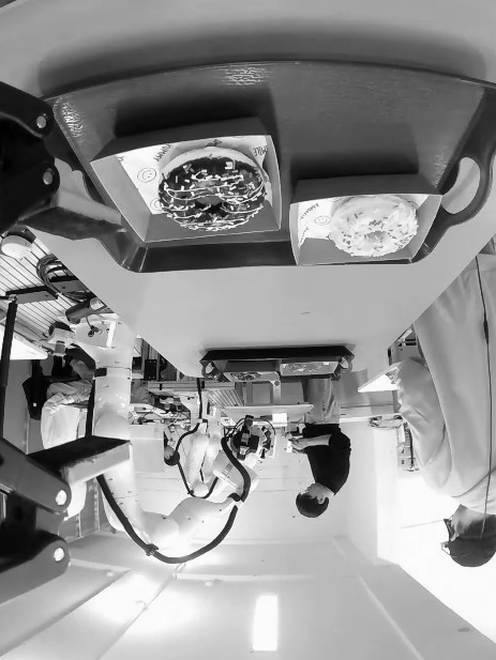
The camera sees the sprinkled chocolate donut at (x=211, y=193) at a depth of 0.31 meters.
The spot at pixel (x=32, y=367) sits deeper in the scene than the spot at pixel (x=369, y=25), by 3.06 meters.
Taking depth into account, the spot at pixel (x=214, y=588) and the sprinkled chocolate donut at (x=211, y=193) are 3.83 meters apart.
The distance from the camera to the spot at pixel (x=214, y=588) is 3.12 meters.
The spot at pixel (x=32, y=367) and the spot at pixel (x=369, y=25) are 3.75 meters apart.
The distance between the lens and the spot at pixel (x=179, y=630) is 2.30 meters.
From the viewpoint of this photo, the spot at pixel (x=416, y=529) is 3.99 meters away.
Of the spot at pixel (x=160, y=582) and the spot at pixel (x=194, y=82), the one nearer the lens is the spot at pixel (x=194, y=82).
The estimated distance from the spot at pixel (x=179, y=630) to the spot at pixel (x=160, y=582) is 0.90 meters.
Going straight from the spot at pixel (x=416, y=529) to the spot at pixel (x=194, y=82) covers 5.02 meters.
